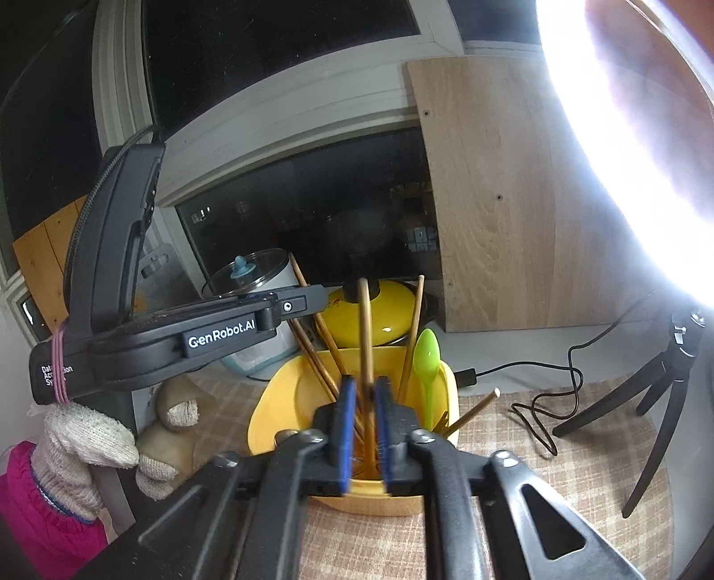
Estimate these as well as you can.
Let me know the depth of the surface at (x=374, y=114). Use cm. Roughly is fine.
About 33 cm.
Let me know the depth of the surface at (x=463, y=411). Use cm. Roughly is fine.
About 31 cm.
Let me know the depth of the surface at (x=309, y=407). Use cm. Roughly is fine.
About 24 cm.
